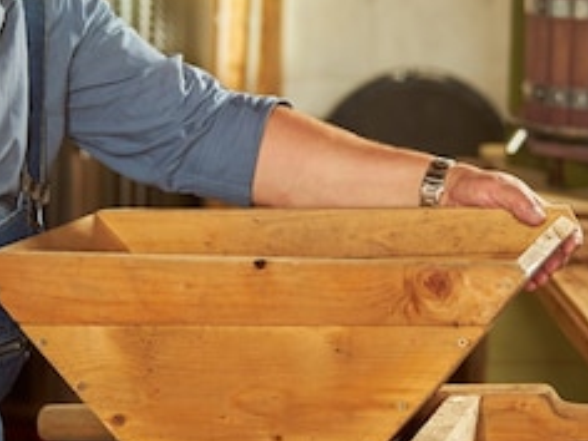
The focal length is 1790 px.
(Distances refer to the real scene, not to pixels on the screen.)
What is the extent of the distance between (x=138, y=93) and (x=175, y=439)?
74cm

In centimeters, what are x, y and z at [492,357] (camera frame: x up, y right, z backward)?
(-27, 39, -353)

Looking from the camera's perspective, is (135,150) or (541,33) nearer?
(135,150)

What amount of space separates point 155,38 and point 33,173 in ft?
10.9

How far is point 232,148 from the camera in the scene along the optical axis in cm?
242

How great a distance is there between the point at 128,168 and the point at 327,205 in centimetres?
30

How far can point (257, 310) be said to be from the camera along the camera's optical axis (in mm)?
1728

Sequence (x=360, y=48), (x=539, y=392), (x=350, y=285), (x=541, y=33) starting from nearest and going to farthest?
(x=350, y=285) → (x=539, y=392) → (x=541, y=33) → (x=360, y=48)

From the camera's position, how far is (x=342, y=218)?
6.95ft

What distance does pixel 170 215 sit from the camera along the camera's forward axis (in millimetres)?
2077

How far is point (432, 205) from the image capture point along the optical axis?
2269 mm

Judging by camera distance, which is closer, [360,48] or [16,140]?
[16,140]

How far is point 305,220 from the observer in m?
2.10

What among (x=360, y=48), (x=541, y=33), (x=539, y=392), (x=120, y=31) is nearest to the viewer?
(x=539, y=392)

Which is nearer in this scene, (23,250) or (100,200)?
(23,250)

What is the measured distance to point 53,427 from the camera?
2.12 meters

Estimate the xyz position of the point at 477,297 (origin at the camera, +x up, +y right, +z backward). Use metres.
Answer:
(-0.07, 0.17, -1.70)

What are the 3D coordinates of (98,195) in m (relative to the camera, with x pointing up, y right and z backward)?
(0.08, -0.59, -5.41)

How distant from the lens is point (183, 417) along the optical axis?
1.79m

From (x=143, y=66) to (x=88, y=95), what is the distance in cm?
8

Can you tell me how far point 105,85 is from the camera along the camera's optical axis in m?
2.42

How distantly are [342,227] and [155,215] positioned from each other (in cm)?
22

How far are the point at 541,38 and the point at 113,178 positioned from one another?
6.71 feet
